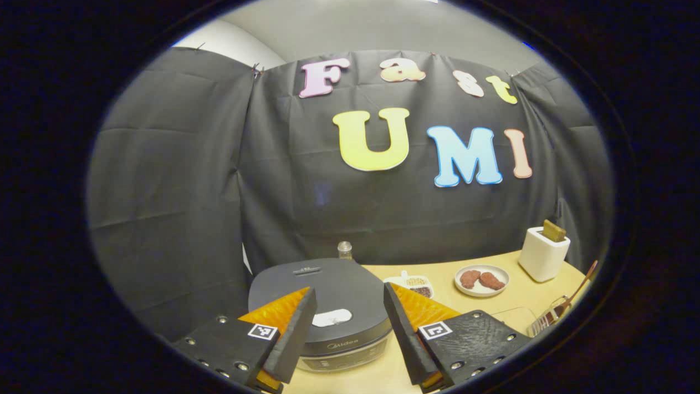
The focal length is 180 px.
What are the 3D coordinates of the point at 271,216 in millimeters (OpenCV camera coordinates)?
(-394, 111, 825)

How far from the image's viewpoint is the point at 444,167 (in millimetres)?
715

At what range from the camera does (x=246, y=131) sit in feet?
2.724

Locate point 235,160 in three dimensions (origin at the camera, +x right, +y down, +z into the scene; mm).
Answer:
(-626, -230, 808)

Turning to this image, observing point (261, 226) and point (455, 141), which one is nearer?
point (455, 141)

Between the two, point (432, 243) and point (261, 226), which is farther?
point (261, 226)

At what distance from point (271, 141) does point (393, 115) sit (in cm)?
62.4

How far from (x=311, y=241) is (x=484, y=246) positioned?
890 mm

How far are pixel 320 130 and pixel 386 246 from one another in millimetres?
691

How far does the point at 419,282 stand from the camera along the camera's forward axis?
1.651 ft

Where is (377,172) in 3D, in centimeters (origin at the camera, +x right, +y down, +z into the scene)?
(12.1, -11.9, 75.7)

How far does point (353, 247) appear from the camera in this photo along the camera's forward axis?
0.791 metres

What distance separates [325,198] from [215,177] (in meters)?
0.570

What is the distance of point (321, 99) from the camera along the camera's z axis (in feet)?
2.607

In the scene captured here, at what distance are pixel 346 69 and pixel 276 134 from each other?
0.593m

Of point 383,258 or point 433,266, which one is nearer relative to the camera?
point 433,266

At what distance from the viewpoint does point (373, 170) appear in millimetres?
758

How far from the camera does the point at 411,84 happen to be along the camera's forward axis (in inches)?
28.33

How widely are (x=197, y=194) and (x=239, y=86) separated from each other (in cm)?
82.8

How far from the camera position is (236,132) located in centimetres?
80.2

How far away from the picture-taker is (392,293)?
122 mm
